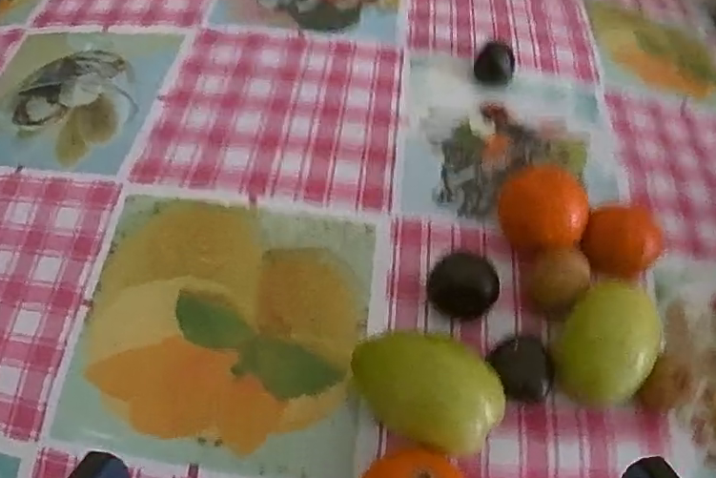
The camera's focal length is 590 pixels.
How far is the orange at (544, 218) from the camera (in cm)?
25.3
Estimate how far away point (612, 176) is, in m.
0.288
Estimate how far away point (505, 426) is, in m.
0.212
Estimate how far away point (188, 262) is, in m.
0.235
